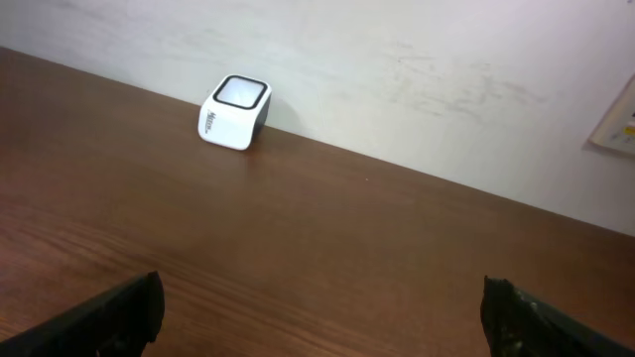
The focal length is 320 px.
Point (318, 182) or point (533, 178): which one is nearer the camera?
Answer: Point (318, 182)
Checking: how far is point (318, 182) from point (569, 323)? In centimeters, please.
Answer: About 43.8 cm
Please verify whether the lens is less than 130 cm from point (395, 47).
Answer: Yes
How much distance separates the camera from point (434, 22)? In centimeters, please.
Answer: About 51.2 cm
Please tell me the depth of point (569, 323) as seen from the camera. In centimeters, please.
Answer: About 6.6 cm
